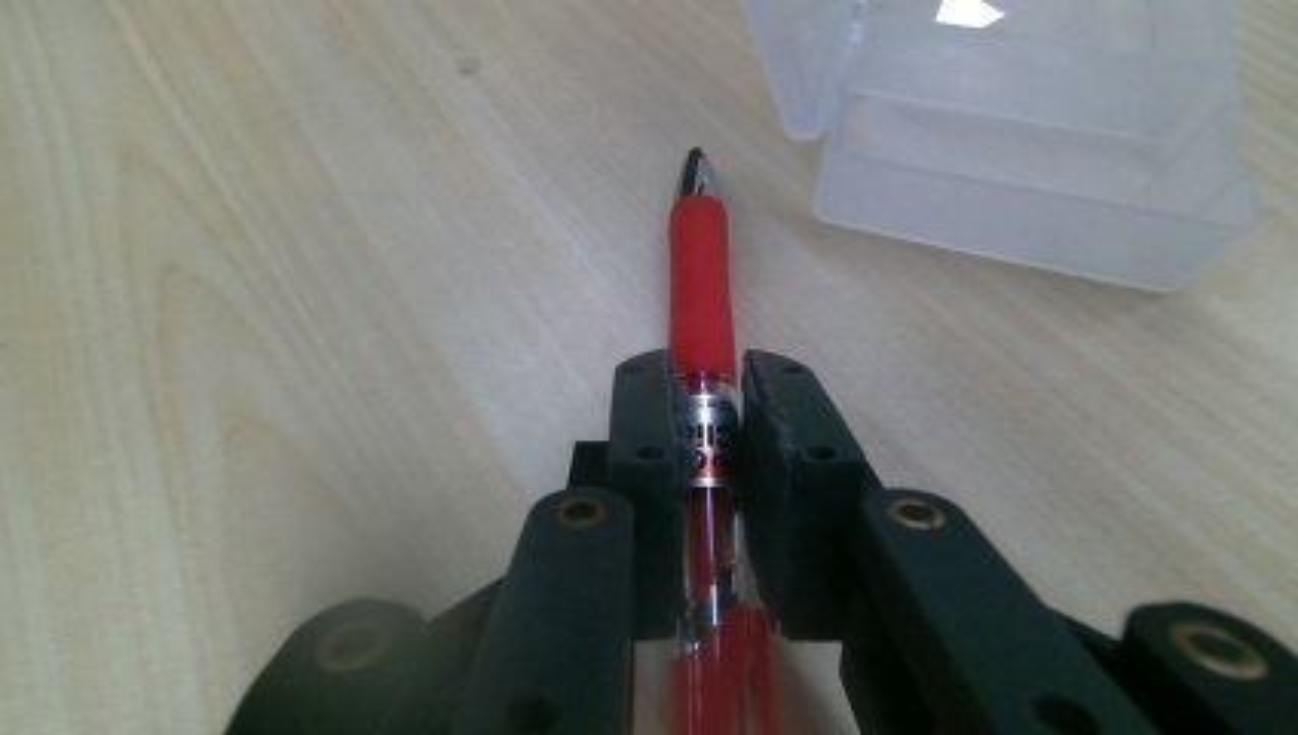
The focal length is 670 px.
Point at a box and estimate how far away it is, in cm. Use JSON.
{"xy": [1039, 136], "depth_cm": 14.7}
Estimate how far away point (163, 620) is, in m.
0.106
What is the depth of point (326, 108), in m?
0.162
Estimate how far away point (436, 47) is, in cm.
17.1
